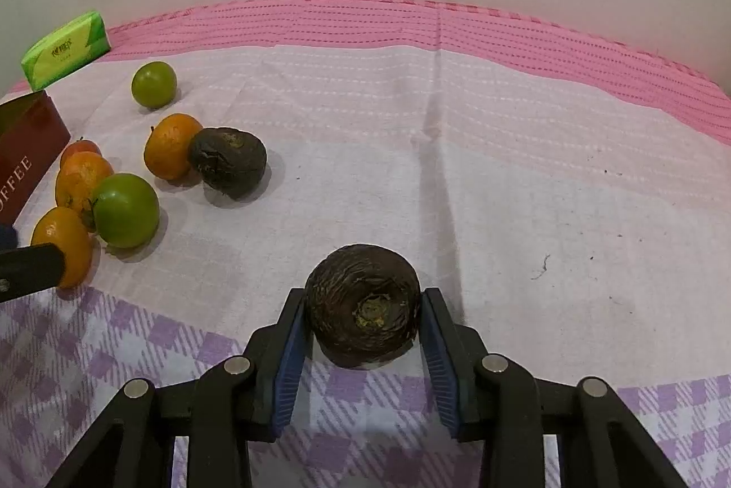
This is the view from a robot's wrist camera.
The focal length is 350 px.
Taking horizontal pixel position as a number rising toward the right, does the dark wrinkled fruit near 364,288 score higher than the green fruit near 123,202?
[A] yes
[B] no
Answer: [A] yes
If the image were wrongly displayed as its mirror image, which way would one look from the dark wrinkled fruit near 364,288 to find the green fruit near 123,202, left or right?
[A] right
[B] left
Answer: [A] right
